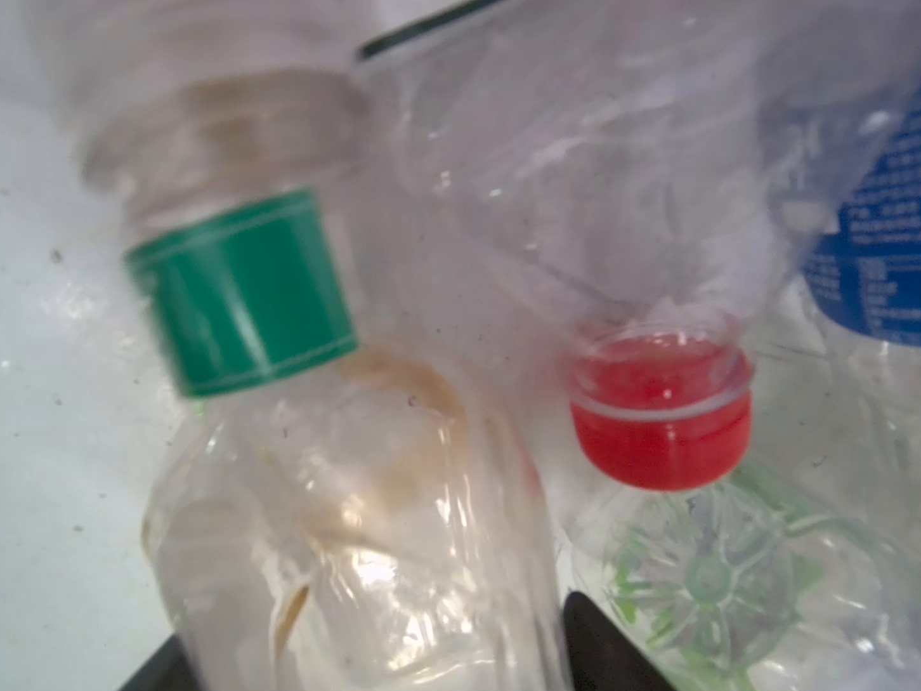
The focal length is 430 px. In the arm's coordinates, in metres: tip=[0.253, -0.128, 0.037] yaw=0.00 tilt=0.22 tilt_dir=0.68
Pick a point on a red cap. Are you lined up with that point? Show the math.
Red cap: pixel (659, 422)
Spot straight below the gripper: (380, 546)
Gap right in the picture ≈ 0.046 m
Gap up in the picture ≈ 0.047 m
Picture right, in the arm's axes = (cos(yaw), sin(yaw)) = (cos(0.00), sin(0.00)) = (1.000, 0.000)
Picture up, in the arm's axes = (-sin(yaw), cos(yaw)) = (0.000, 1.000)
Move = gap right * picture right + gap up * picture up = 0.046 * (1.000, 0.000) + 0.047 * (0.000, 1.000) = (0.046, 0.047) m
New position = tip + move = (0.253, -0.128) + (0.046, 0.047) = (0.299, -0.081) m
Length of the move = sqrt(0.046^2 + 0.047^2) = 0.066 m
Lined up (within 0.02 m)? 0.066 >= 0.02, so no
